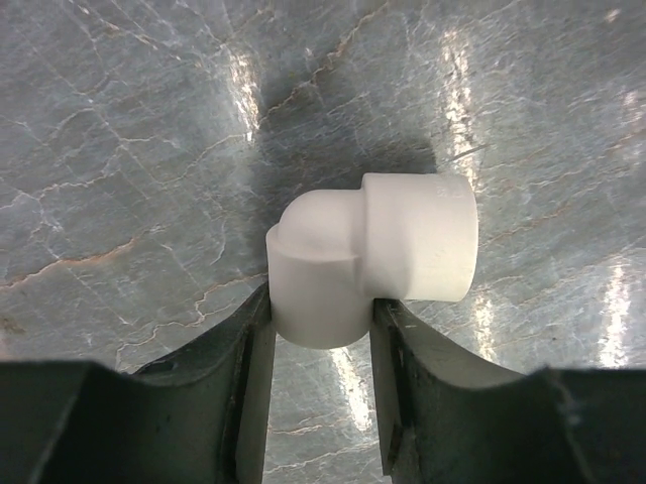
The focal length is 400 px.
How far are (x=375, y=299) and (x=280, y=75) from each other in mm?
75

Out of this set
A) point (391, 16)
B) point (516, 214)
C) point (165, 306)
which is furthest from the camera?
point (165, 306)

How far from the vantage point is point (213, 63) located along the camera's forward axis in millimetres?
116

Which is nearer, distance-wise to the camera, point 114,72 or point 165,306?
point 114,72

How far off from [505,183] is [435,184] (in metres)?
0.036

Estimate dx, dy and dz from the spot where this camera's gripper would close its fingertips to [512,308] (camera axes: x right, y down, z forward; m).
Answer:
(0.076, 0.008, 0.010)

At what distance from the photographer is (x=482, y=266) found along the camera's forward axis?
0.150 m

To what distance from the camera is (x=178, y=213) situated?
14.0 cm

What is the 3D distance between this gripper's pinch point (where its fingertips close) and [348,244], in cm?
4.3

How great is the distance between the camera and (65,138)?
0.127 m

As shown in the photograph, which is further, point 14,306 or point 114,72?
point 14,306

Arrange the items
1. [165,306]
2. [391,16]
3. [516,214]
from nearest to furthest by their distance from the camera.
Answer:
[391,16] → [516,214] → [165,306]

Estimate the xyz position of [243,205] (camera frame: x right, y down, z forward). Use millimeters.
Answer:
(-30, -13, 138)

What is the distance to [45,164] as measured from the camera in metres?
0.131

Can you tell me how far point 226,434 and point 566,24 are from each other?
0.135m

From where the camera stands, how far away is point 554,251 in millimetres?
147

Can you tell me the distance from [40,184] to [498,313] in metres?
0.177

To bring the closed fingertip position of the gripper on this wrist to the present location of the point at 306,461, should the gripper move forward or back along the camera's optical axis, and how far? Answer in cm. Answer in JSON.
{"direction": "forward", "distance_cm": 6.2}

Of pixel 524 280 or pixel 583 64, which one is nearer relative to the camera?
pixel 583 64

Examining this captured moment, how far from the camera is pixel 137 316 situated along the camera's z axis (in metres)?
0.163

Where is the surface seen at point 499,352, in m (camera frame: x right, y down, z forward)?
(0.074, 0.047, 0.171)

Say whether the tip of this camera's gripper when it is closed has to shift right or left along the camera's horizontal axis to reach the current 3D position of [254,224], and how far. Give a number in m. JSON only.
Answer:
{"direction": "left", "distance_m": 0.025}

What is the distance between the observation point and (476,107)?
4.79 inches

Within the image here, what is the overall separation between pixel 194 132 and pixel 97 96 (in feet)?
0.100

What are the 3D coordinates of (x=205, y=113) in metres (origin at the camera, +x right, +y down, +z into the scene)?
(-0.038, -0.041, 0.123)

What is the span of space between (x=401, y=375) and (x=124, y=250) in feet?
0.378

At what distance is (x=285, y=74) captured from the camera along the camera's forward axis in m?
0.117
